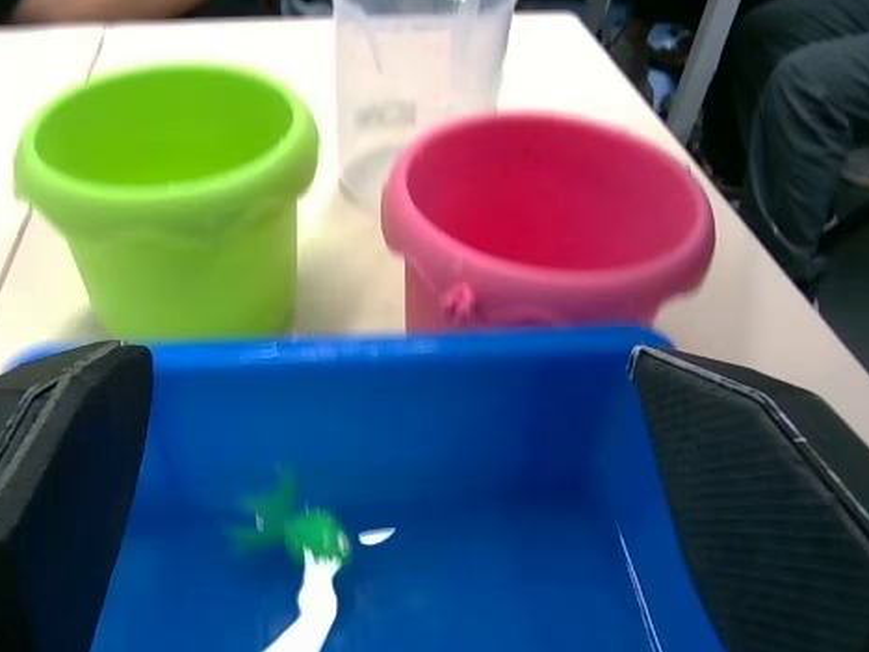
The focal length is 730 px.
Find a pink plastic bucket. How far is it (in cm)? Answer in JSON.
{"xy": [528, 220], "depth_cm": 30.3}
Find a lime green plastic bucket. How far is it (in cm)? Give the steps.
Location: (214, 186)
Edges: (30, 201), (296, 201)
Size in pixels = 296 - 30 = 266 px
Actual size ≈ 9.3 cm
Distance = focal length × actual size / size in pixels = 730 × 9.3 / 266 = 25.5 cm
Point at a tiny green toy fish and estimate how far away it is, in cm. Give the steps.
Location: (305, 530)
Edges: (252, 497), (318, 560)
Size in pixels = √((318 - 252)² + (560 - 497)²) = 91 px
Actual size ≈ 2.8 cm
Distance = focal length × actual size / size in pixels = 730 × 2.8 / 91 = 22.5 cm
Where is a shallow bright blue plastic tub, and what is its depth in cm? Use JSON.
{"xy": [528, 632], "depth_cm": 20.6}
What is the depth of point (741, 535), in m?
0.073
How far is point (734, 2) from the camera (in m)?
1.044
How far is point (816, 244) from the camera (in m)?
1.085
